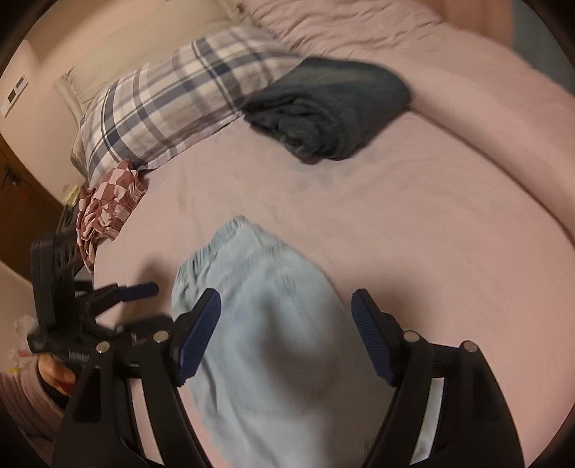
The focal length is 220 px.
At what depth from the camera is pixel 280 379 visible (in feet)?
0.501

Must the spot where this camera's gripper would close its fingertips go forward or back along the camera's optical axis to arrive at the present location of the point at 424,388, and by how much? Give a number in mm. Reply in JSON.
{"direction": "back", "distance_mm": 83}

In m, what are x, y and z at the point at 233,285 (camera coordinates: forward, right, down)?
(0.199, -0.053, 0.047)

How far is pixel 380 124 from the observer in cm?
24.6

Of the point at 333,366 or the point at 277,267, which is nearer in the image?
the point at 333,366

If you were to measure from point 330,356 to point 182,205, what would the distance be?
29.0 centimetres

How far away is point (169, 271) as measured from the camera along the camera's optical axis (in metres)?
0.249

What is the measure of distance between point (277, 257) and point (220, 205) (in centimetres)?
13.2

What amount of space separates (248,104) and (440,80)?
316 millimetres

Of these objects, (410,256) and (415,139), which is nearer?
(410,256)

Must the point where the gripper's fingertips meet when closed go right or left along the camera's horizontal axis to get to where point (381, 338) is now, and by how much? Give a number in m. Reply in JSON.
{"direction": "right", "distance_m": 0.036}

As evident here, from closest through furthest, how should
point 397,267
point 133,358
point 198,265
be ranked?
point 133,358 → point 397,267 → point 198,265

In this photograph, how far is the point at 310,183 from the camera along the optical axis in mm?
263

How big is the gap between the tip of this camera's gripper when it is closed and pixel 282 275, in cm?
6.6

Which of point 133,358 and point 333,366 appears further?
point 333,366

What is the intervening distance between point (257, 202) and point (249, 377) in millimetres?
197

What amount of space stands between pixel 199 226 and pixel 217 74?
329 mm

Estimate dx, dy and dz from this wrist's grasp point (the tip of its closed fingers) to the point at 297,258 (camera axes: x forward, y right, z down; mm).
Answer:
(71, 7, -15)

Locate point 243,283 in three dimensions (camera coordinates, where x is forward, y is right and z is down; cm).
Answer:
(19.8, -4.2, 4.6)

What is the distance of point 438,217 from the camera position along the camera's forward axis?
19.3cm

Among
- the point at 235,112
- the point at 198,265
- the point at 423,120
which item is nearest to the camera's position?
the point at 198,265

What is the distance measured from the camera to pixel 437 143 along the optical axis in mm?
245

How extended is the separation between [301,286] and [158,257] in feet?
0.683

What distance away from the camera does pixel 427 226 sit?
191mm

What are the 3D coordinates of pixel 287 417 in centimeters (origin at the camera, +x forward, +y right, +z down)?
(13.3, -0.1, 14.8)

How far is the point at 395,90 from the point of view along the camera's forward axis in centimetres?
23.5

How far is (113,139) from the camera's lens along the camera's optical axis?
33.1 cm
